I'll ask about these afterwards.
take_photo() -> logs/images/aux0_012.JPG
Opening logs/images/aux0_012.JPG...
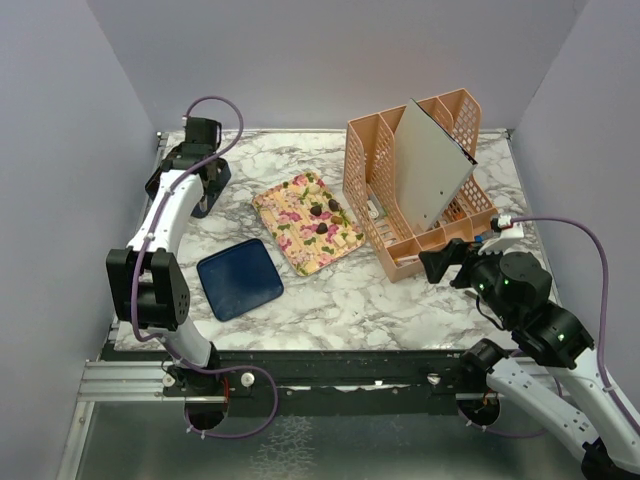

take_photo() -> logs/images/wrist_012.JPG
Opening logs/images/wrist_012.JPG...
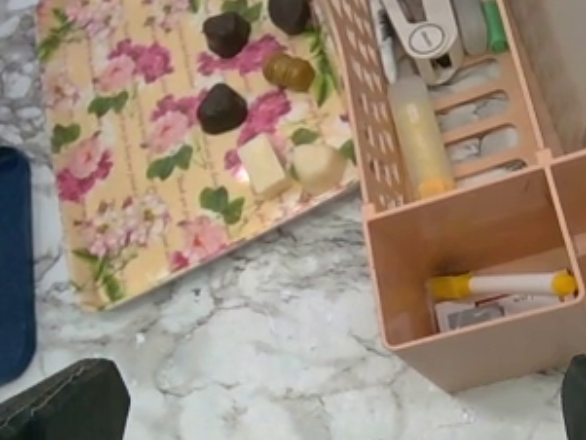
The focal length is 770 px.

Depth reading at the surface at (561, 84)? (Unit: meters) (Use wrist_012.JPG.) The image puts the surface at (561, 84) at a depth of 0.378 meters.
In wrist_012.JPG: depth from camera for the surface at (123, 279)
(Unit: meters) Relative to the camera, the surface at (123, 279) sits at a depth of 0.502 meters.
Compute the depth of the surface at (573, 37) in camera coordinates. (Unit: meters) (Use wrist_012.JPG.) Seen from the camera, the surface at (573, 37) lies at a depth of 0.347 meters.
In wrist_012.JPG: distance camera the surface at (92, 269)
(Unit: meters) The surface at (92, 269) sits 0.513 meters from the camera.
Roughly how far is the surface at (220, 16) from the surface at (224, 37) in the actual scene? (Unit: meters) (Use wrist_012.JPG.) The Euclidean distance from the surface at (220, 16) to the surface at (224, 37) measures 0.017 meters.
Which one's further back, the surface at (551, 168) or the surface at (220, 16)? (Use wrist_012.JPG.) Given the surface at (551, 168) and the surface at (220, 16), the farther one from the lens is the surface at (220, 16).
